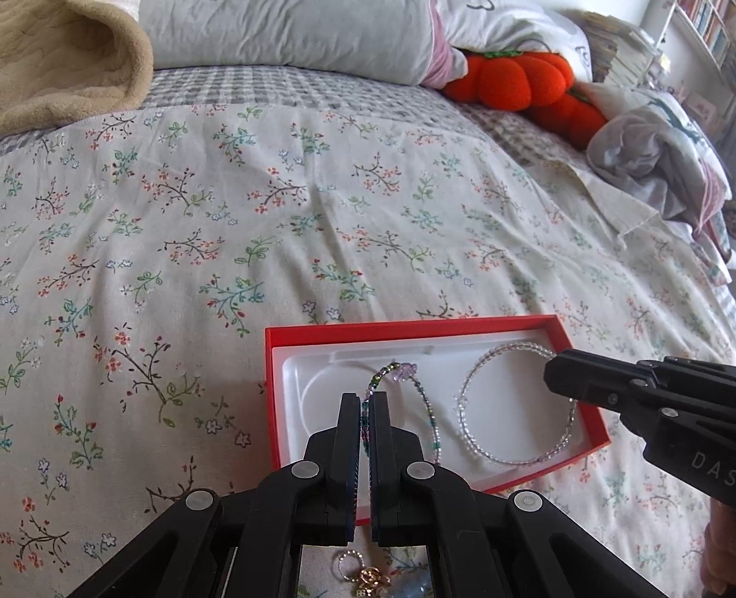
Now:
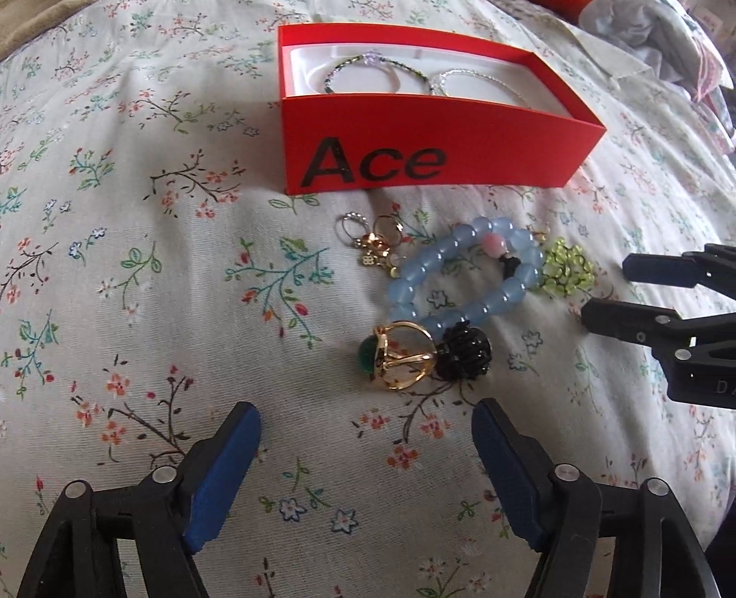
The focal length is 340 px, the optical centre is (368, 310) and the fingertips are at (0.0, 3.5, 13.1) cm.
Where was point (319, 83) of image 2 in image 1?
[313, 415]
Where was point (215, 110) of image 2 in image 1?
[200, 393]
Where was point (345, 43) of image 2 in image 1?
[347, 343]
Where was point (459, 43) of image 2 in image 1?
[479, 325]
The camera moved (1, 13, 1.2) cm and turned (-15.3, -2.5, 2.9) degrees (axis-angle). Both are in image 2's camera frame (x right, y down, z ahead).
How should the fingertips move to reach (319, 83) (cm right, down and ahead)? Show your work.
In image 1: (313, 415)
Lens distortion: too large to triangulate
Depth by eye ≈ 15.1 cm
Right of the camera ≈ -2.7 cm
Down from the camera ≈ -12.2 cm
From the fingertips = (right, down, depth) − fingertips = (-2.7, -12.2, 15.1) − (0.0, 3.5, 13.1) = (-2.7, -15.7, 2.0) cm
Would the fingertips close on that exact spot? no
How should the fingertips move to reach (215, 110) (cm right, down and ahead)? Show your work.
In image 1: (200, 393)
Lens distortion: too large to triangulate
Depth by eye ≈ 17.3 cm
Right of the camera ≈ -9.8 cm
Down from the camera ≈ -12.7 cm
From the fingertips = (right, down, depth) − fingertips = (-9.8, -12.7, 17.3) − (0.0, 3.5, 13.1) = (-9.8, -16.2, 4.2) cm
Would the fingertips close on that exact spot? no
